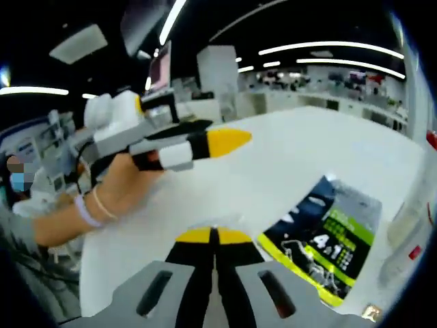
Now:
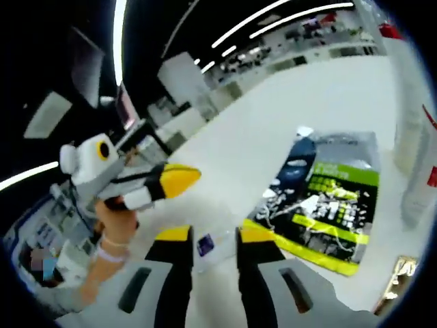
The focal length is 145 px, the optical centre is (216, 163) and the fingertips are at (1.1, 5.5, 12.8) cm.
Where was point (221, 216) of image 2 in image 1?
[234, 221]
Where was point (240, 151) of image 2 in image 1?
[264, 165]
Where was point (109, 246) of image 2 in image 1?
[94, 205]
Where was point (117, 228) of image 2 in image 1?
[116, 193]
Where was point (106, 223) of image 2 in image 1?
[108, 180]
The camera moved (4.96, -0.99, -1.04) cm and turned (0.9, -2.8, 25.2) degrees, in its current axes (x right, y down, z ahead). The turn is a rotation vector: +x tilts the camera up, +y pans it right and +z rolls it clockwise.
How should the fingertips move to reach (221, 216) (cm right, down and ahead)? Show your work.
Match in image 1: (234, 221)
Lens distortion: small
Without the rotation = (234, 221) rotated by (-0.9, 2.8, -25.2) degrees = (265, 209)
Parallax in x = 265 - 221 = 44 px
Pixels from centre = 265 - 216 = 49 px
Depth = (focal length · move right - pixels from centre · move ahead) / parallax = (145 · 4.96 - 49 · (-1.04)) / 44 = (719.2 - (-50.96)) / 44 = 770.16 / 44 = 17.5 cm
Right of the camera ≈ 0.6 cm
Down from the camera ≈ 6.7 cm
Offset = (right, down, depth) - fingertips = (0.6, 6.7, 17.5) - (1.1, 5.5, 12.8) = (-0.5, 1.2, 4.7) cm
If I closed now, would that point be between the fingertips? no
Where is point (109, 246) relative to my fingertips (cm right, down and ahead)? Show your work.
Match in image 1: (94, 205)
Lens distortion: too large to triangulate
Depth ≈ 16.4 cm
Right of the camera ≈ -18.0 cm
Down from the camera ≈ 13.9 cm
Offset = (right, down, depth) - fingertips = (-18.0, 13.9, 16.4) - (1.1, 5.5, 12.8) = (-19.1, 8.4, 3.6) cm
If I closed now, would that point be between the fingertips? no
